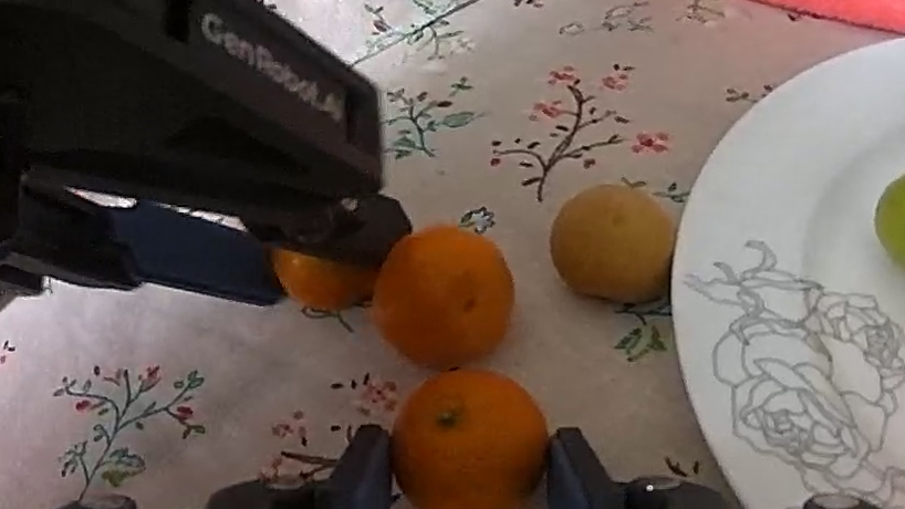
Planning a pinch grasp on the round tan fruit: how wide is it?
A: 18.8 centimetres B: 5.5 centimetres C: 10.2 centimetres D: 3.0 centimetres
D
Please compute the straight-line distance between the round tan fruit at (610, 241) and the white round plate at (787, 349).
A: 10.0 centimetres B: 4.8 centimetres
B
